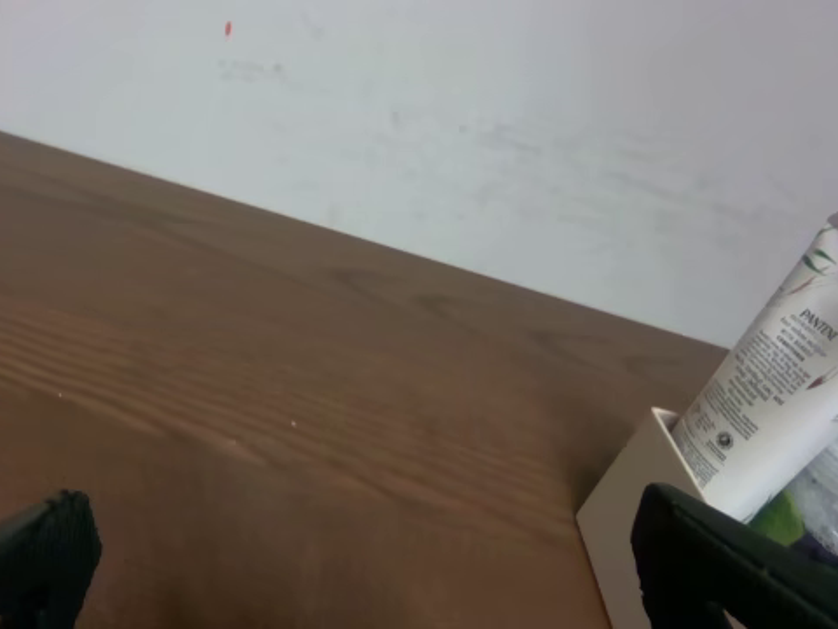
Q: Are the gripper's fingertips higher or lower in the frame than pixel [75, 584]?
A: The gripper's fingertips are higher in the frame.
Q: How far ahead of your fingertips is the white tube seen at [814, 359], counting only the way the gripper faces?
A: Measured along the approach axis, the fingertips are short of the white tube seen at [814, 359] by 135 millimetres.
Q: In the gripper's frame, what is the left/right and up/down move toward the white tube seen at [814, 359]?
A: The alignment correction needed for the white tube seen at [814, 359] in the gripper's frame is 197 millimetres to the right and 49 millimetres down.
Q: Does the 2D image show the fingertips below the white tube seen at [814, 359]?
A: Yes.
